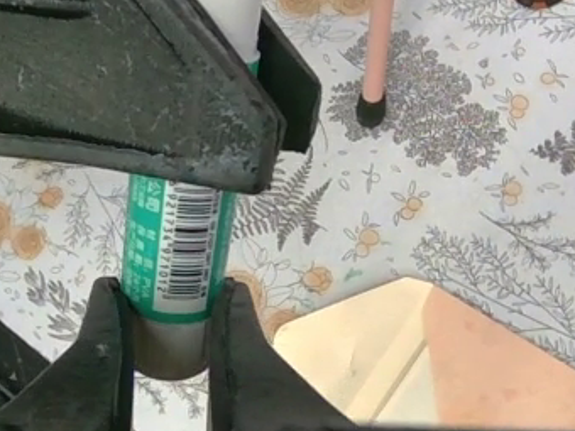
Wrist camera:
pixel (x=66, y=203) depth (from camera): 0.55 meters
camera distance pixel (x=283, y=185) minus pixel (x=313, y=85): 0.40 meters
nearer of pixel (x=521, y=403) and pixel (x=159, y=161): pixel (x=159, y=161)
range to pixel (x=437, y=168): 0.51 meters
camera range to pixel (x=345, y=210): 0.51 meters
